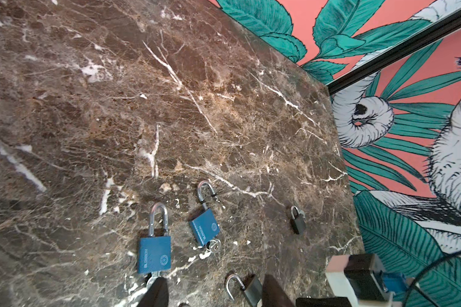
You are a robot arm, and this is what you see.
Input: To stop the keyed padlock at [153, 247] from being pushed sideways into the small grey padlock at [253, 290], which side of the keyed padlock at [153, 247] should a stopper go on, right or left, as the camera sees it?
Output: Right.
Input: If the gripper must move away from the keyed padlock at [153, 247], should it shift right or left in this view?
Output: Right.
